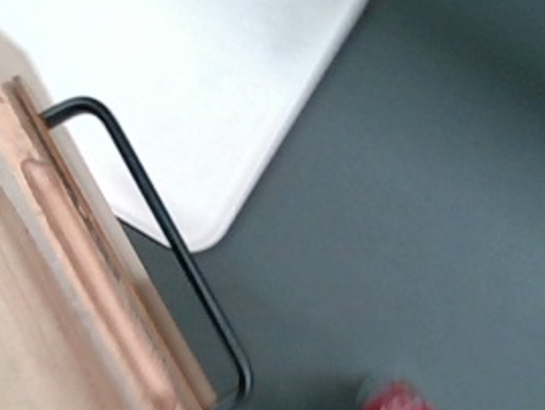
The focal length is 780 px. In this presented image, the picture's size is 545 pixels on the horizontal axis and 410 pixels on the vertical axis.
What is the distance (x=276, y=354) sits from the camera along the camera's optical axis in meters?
0.633

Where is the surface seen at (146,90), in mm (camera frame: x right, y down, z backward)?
(-101, -90, -628)

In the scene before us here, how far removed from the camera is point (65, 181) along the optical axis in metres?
0.297

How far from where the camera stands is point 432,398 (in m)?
0.638

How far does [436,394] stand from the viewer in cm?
63.8

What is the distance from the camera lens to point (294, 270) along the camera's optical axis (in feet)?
2.080

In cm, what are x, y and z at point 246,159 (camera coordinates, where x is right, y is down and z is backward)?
(-2.2, -3.5, -63.1)

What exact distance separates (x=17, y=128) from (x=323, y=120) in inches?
15.51

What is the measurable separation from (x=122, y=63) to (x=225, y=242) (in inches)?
6.44

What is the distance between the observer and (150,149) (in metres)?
0.627

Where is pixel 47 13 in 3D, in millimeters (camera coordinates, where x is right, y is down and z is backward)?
(-179, -151, -625)

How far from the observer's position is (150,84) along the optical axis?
628 millimetres

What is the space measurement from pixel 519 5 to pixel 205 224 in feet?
0.973

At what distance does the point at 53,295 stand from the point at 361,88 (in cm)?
35.0

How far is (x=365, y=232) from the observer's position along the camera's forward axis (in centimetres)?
63.6

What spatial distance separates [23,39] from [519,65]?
391 millimetres

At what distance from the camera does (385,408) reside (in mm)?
572
